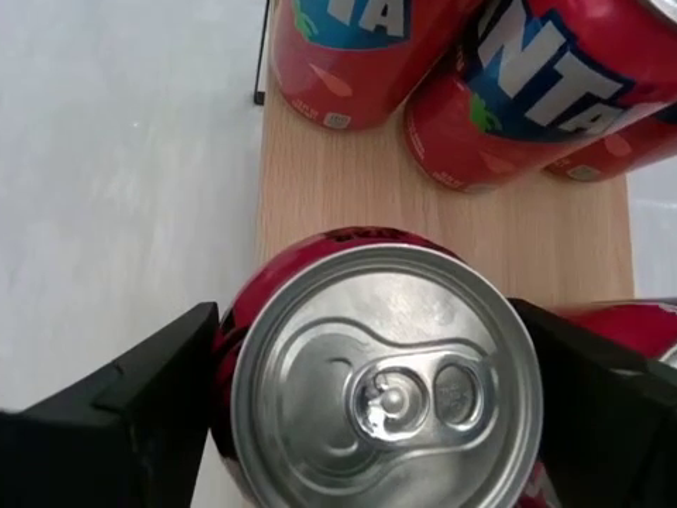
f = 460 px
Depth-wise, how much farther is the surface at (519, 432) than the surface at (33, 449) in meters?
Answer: 0.037
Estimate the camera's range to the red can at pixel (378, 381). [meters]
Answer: 0.076
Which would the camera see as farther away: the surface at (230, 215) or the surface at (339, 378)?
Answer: surface at (230, 215)
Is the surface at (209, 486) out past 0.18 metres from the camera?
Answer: yes
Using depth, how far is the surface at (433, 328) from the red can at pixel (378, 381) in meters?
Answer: 0.013
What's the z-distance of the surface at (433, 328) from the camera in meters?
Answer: 0.079
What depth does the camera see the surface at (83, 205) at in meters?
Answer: 0.317
